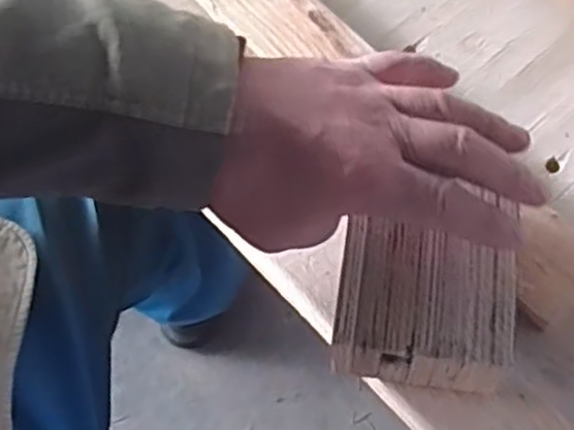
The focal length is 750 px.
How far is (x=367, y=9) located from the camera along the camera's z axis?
22.18 inches

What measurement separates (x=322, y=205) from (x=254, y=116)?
0.050m

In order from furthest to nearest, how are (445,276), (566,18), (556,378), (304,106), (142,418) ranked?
(142,418) > (566,18) > (556,378) > (445,276) > (304,106)

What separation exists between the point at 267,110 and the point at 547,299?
0.730 ft

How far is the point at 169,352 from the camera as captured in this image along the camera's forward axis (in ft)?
3.663

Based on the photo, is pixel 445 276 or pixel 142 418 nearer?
pixel 445 276

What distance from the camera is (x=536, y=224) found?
1.504 feet

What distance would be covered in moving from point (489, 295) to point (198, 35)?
0.626 feet

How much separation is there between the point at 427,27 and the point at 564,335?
24.4 centimetres

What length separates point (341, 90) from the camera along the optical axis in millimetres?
352

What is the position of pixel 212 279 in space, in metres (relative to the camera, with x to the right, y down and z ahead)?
(-0.100, 0.087, 1.001)

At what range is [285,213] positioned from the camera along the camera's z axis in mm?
344

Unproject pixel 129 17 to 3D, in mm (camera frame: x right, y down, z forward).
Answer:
(-66, -83, 318)

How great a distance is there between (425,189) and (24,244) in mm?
336

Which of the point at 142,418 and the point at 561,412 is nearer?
the point at 561,412

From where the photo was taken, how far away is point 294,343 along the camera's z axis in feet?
3.585

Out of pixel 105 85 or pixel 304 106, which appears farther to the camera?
pixel 304 106

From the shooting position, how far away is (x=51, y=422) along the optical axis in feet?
1.655

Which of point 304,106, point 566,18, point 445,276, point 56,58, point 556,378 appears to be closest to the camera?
point 56,58

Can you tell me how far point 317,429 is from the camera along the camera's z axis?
105.1 cm

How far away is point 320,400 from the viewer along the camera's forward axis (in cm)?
106.5

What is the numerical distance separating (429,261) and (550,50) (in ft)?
0.779

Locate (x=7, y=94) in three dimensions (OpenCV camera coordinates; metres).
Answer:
(-0.112, -0.049, 0.303)
